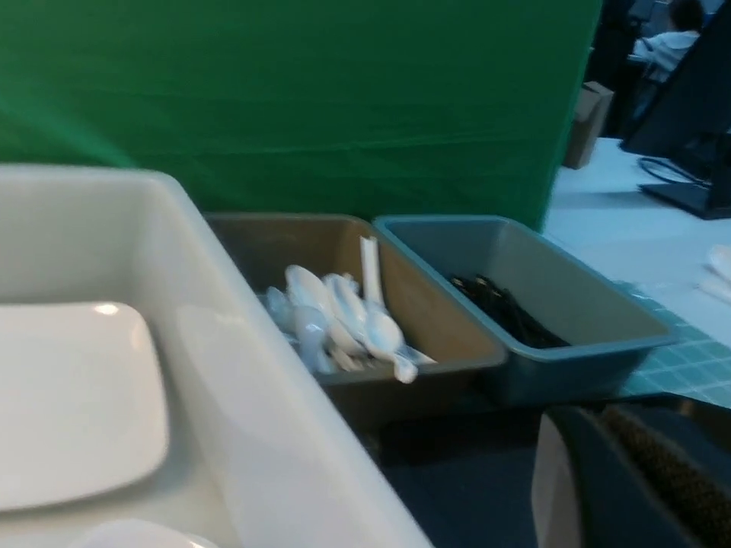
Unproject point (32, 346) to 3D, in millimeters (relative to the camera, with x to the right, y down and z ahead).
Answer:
(-304, 66, 614)

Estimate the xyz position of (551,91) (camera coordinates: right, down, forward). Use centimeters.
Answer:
(22.9, -22.5, 86.7)

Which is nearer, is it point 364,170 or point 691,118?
point 364,170

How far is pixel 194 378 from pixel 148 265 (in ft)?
0.50

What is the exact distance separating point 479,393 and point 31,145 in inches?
19.20

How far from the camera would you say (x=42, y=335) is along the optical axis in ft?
2.06

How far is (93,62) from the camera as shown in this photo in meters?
0.62

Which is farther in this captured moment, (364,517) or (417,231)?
(417,231)

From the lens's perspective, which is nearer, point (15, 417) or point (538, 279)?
point (15, 417)

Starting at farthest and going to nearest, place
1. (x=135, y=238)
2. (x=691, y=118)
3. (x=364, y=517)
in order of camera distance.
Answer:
(x=691, y=118), (x=135, y=238), (x=364, y=517)

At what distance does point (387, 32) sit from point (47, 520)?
0.56 m

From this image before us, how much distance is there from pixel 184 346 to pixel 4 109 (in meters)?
0.27

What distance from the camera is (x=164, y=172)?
27.37 inches

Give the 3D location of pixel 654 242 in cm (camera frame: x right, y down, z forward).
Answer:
(49.8, -5.4, 122.4)

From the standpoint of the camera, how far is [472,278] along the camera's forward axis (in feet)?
2.99

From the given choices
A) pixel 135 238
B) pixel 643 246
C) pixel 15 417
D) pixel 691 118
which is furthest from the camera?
pixel 691 118

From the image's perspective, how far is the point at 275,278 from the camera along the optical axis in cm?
78.3

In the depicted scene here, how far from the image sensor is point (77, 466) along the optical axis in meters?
0.51

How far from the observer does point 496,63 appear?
81.0 cm

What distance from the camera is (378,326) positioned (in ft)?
2.14

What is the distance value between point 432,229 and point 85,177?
41.8cm

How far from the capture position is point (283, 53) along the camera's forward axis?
2.266 ft

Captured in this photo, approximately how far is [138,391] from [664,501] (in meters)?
0.56
